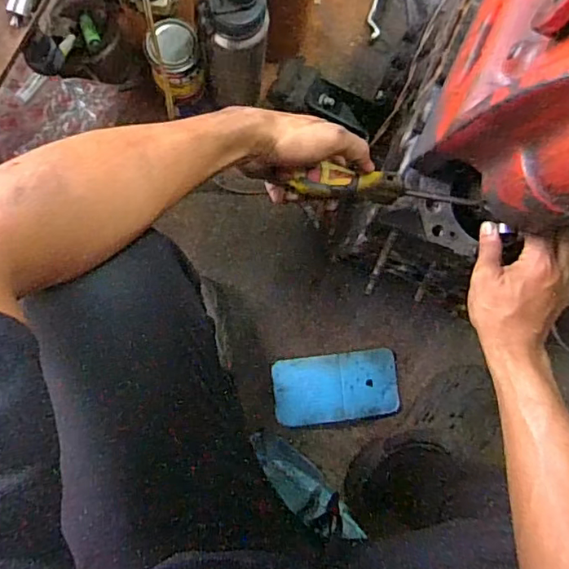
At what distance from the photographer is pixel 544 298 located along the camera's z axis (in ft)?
1.51

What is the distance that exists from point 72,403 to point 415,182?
1.241 ft

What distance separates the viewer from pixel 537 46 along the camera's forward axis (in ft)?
1.33

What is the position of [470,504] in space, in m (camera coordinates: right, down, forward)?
(0.245, 0.289, 0.702)

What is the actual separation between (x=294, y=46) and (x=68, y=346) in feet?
1.93

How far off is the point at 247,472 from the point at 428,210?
30.9 cm

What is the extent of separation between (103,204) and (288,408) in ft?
1.73

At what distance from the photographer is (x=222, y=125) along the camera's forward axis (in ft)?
1.32

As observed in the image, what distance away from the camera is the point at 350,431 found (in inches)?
31.97

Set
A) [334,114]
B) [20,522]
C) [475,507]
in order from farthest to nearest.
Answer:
1. [334,114]
2. [475,507]
3. [20,522]

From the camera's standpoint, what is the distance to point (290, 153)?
441mm

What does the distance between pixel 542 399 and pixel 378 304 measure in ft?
1.23

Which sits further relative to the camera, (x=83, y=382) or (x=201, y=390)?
(x=201, y=390)

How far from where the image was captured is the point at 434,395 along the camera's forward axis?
784mm

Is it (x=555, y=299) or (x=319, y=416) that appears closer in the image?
(x=555, y=299)

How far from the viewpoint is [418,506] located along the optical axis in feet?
2.44

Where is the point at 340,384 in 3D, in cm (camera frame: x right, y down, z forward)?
(8.4, 15.0, 80.2)

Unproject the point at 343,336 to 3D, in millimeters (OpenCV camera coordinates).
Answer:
(90, 79, 810)

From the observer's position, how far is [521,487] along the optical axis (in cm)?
42.8

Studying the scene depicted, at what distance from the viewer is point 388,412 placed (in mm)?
800

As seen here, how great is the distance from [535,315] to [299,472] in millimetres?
343

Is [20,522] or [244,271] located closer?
[20,522]

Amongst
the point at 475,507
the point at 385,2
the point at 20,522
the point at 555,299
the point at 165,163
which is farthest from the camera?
the point at 385,2
